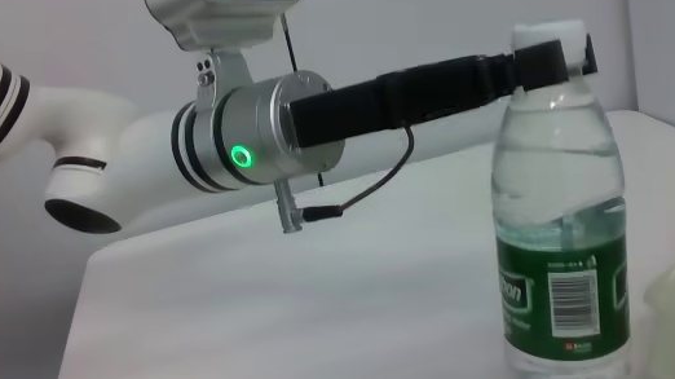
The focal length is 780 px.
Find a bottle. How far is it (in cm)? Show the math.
Position in the image: (559, 170)
Endpoints: (495, 229), (624, 222)
Apparent size = √((624 − 495)² + (229 − 222)²) = 129 px
Physical size ≈ 6.2 cm
Depth = focal length × physical size / apparent size = 780 × 6.2 / 129 = 37.5 cm
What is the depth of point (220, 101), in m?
0.436
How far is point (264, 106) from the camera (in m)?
0.411
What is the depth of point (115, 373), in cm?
55.3
